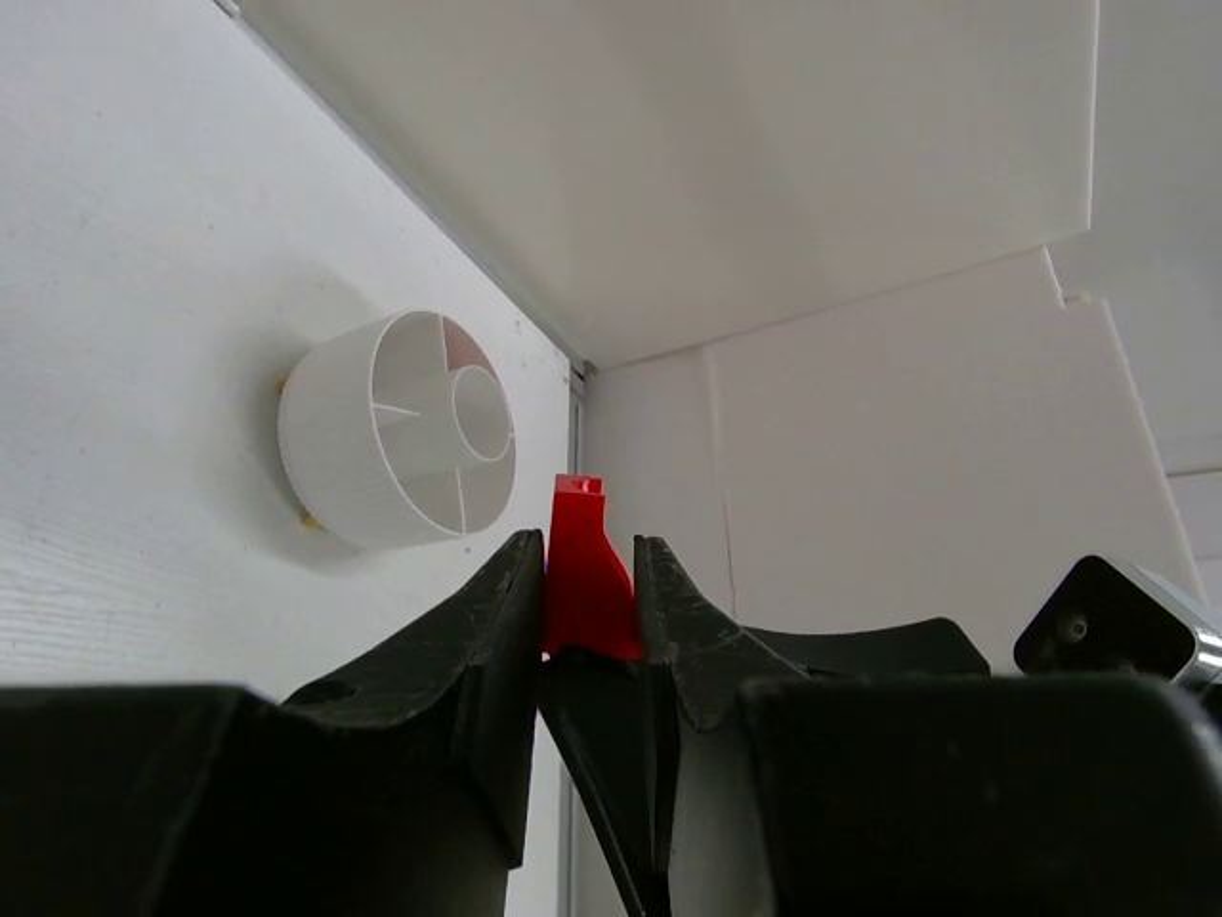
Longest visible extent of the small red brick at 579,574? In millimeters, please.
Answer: Somewhere around 33 millimeters.
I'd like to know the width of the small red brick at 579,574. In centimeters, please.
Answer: 1.5 centimeters wide.
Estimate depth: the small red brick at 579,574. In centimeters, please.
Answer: About 14.5 centimeters.
